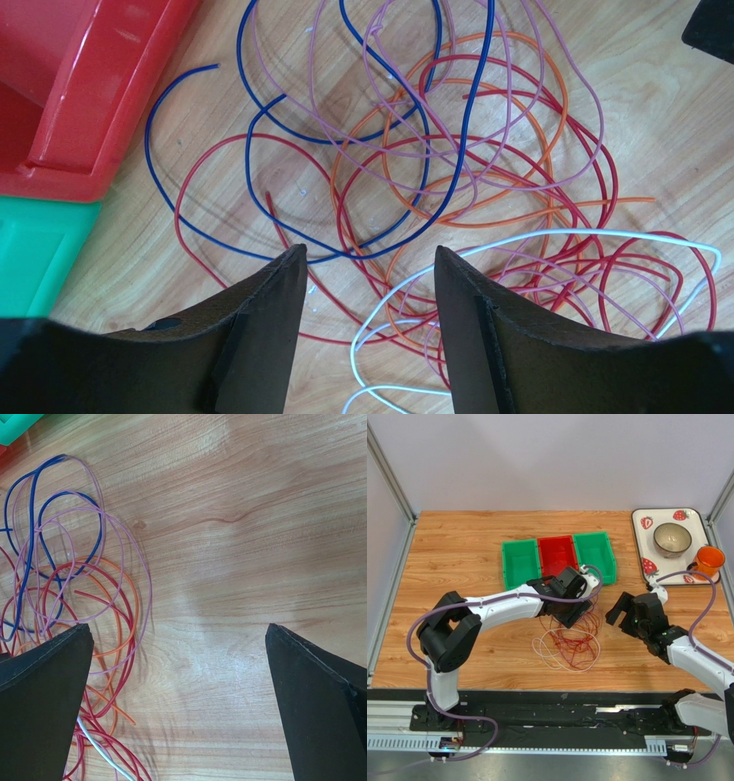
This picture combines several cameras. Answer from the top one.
**Teleop check — nudging the hand 5.8 cm forward, would it still be short of the red bin seen at (77,86)? Reply YES or NO.**
NO

**Should the end effector go left or right so it's aligned with the red bin seen at (77,86)?**
left

